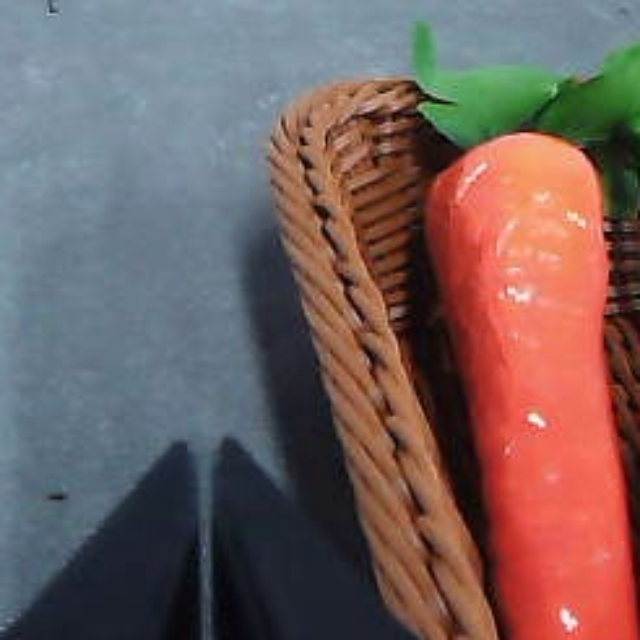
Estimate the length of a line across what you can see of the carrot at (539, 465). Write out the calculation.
Real span ~ 2.8 cm
Edges: (480, 473), (620, 456)
Apparent span = sqrt((620 - 480)**2 + (473 - 456)**2) = 141 px
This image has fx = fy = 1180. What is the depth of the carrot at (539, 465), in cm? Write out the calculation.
Depth = focal length * real span / apparent span = 1180 * 2.8 / 141 = 23.4 cm
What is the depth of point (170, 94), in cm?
42.0
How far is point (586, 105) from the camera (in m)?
0.294
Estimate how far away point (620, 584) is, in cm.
22.2
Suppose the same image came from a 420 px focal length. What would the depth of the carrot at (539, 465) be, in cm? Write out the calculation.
Depth = focal length * real span / apparent span = 420 * 2.8 / 141 = 8.3 cm
